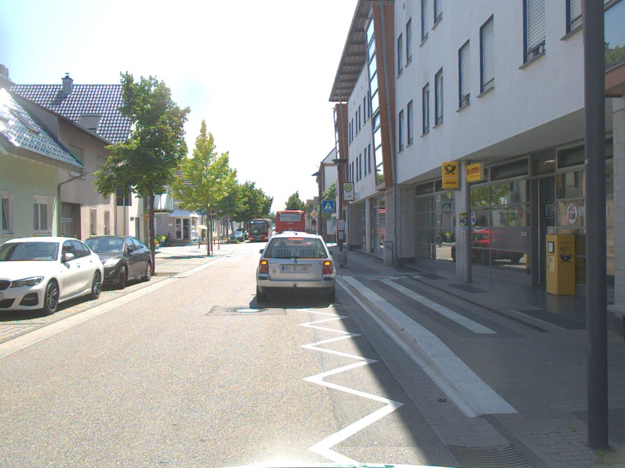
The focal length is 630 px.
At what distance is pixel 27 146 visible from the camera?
68.8 feet

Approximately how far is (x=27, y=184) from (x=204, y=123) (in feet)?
63.2

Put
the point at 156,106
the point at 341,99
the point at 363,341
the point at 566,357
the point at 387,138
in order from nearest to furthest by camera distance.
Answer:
the point at 566,357 → the point at 363,341 → the point at 156,106 → the point at 387,138 → the point at 341,99

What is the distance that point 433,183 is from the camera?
2527cm

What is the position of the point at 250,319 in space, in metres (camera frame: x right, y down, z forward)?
(-1.08, 1.42, 11.00)

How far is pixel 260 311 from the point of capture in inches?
483

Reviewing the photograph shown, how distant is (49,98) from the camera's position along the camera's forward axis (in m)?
41.4

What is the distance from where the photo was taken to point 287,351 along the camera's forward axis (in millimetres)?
8043

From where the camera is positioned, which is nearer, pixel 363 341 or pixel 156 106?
pixel 363 341

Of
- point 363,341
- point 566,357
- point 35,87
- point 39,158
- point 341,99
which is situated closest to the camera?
point 566,357

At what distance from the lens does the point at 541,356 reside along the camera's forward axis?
7.11m

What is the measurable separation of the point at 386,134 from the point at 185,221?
51128 millimetres

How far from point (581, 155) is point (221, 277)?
1198cm

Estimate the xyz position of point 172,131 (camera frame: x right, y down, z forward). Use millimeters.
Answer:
(-5423, -3787, 24421)

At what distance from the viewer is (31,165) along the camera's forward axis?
23.3 meters

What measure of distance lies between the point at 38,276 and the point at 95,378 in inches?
234

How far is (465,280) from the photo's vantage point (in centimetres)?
1640

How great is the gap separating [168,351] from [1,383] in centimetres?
201

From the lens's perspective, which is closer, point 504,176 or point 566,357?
point 566,357

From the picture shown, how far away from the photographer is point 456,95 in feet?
53.3

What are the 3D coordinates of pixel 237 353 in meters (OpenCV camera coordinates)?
(-0.93, 1.42, 7.83)

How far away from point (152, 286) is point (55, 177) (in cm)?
997

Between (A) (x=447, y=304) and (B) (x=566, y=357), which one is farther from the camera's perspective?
(A) (x=447, y=304)
